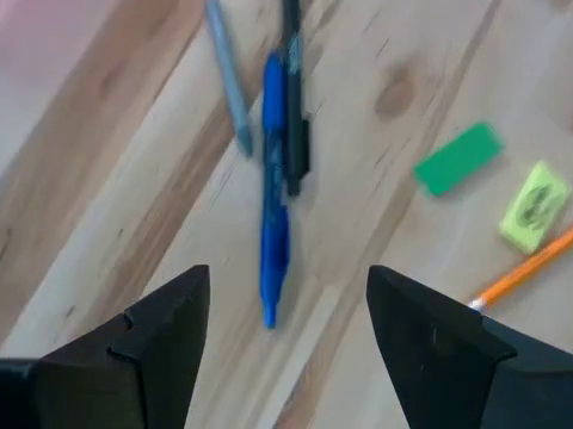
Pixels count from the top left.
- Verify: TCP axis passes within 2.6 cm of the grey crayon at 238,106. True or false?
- False.
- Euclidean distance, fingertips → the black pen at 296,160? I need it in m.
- 0.10 m.
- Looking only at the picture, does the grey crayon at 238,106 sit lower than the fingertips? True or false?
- False.
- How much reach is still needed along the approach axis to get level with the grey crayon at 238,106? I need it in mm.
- 109 mm.
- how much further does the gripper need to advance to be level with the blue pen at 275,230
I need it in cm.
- 8 cm.
